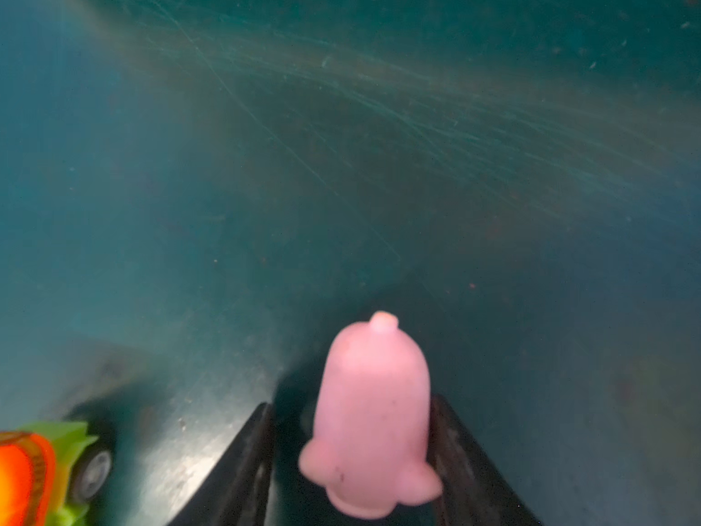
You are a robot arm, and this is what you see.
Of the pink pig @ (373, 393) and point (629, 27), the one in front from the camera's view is the pink pig @ (373, 393).
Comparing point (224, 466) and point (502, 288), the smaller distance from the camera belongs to point (224, 466).
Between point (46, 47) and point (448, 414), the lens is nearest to point (448, 414).
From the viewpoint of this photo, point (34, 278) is 0.110 m away.
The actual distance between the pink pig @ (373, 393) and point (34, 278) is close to 0.128 m.
